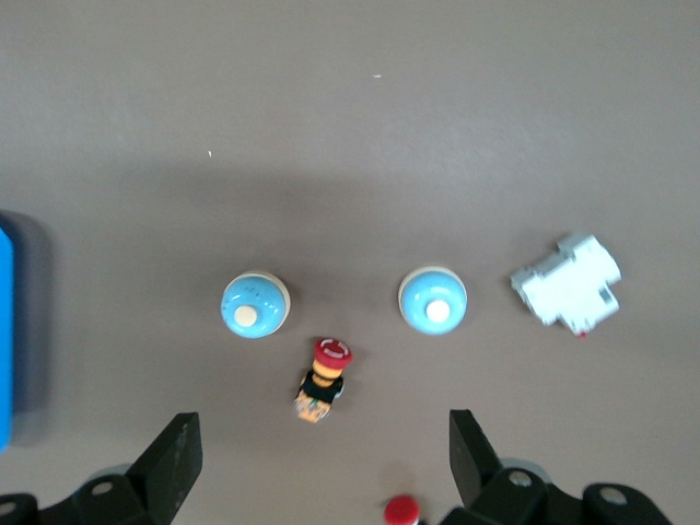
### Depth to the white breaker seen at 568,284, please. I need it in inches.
About 14.3 inches from the camera.

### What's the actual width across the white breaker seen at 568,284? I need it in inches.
Looks like 3.2 inches.

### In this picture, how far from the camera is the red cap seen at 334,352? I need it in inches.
Close to 15.7 inches.

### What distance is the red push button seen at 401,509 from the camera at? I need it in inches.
Its depth is about 17.4 inches.

